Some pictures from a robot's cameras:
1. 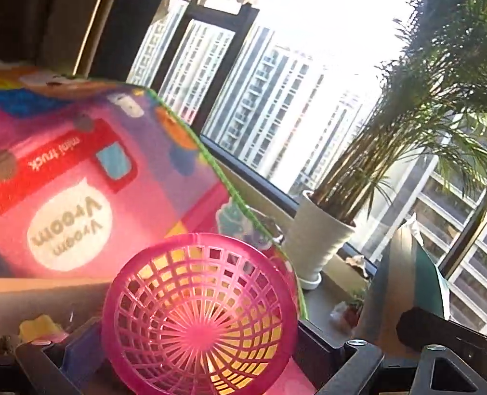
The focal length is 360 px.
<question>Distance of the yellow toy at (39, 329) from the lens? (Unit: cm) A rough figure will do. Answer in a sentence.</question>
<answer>It's 22 centimeters away.</answer>
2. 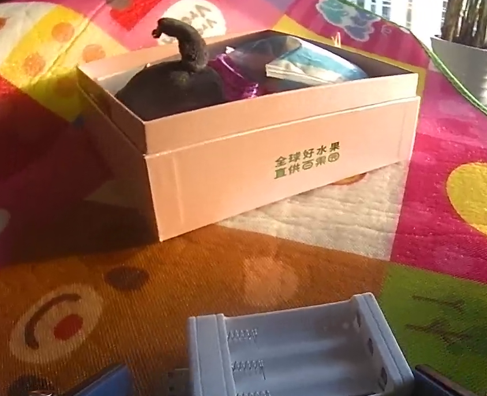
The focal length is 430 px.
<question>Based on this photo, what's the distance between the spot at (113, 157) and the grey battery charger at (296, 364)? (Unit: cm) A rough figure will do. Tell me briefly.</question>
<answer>Around 20 centimeters, point to point.</answer>
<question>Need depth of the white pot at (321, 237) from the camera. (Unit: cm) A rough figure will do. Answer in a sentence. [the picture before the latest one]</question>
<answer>It's roughly 168 centimeters from the lens.</answer>
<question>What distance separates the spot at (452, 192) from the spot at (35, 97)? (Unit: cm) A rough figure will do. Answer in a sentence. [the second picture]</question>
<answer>I'd say 37 centimeters.</answer>
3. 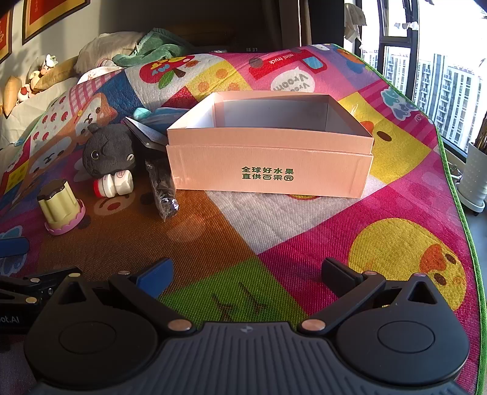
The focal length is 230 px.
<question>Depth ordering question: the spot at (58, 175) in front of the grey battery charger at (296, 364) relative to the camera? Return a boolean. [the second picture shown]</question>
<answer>false</answer>
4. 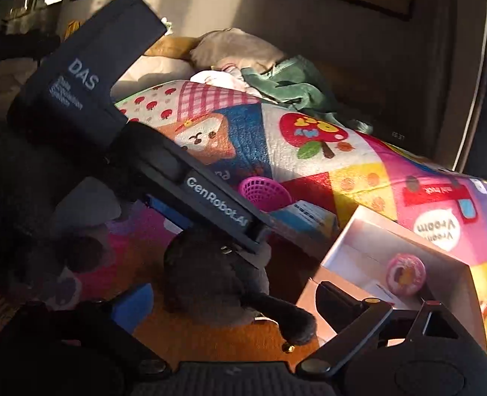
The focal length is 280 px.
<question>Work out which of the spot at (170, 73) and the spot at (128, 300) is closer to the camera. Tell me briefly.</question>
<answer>Closer: the spot at (128, 300)</answer>
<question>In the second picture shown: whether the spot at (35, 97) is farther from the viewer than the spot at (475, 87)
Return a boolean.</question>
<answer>false</answer>
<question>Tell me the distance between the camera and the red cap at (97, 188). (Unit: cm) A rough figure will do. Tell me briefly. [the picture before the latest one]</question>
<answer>21 centimeters.</answer>
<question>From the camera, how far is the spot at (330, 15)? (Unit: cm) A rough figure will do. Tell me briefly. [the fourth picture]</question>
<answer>Close to 105 centimeters.</answer>
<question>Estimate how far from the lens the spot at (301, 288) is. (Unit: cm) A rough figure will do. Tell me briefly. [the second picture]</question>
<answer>Approximately 20 centimeters.</answer>
